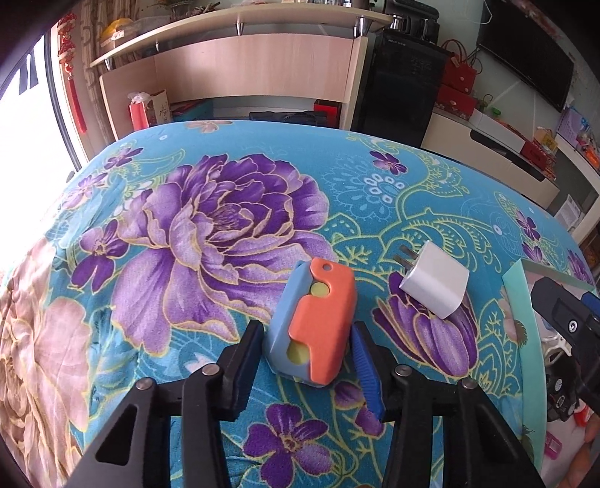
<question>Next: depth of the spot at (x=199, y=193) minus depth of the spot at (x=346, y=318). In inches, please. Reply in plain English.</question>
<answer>The depth offset of the spot at (x=199, y=193) relative to the spot at (x=346, y=318) is 3.5 in.</answer>
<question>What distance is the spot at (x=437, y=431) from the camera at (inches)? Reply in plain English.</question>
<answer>The camera depth at the spot at (x=437, y=431) is 3.3 in.</answer>
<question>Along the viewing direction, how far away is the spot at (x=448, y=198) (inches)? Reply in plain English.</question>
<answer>The distance from the camera to the spot at (x=448, y=198) is 8.6 in.</answer>
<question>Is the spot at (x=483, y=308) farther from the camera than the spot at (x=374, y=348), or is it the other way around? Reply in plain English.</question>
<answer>Looking at the spot at (x=483, y=308) and the spot at (x=374, y=348), the one further back is the spot at (x=483, y=308).</answer>
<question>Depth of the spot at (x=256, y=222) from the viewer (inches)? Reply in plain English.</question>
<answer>In this image, the depth of the spot at (x=256, y=222) is roughly 7.0 in.</answer>
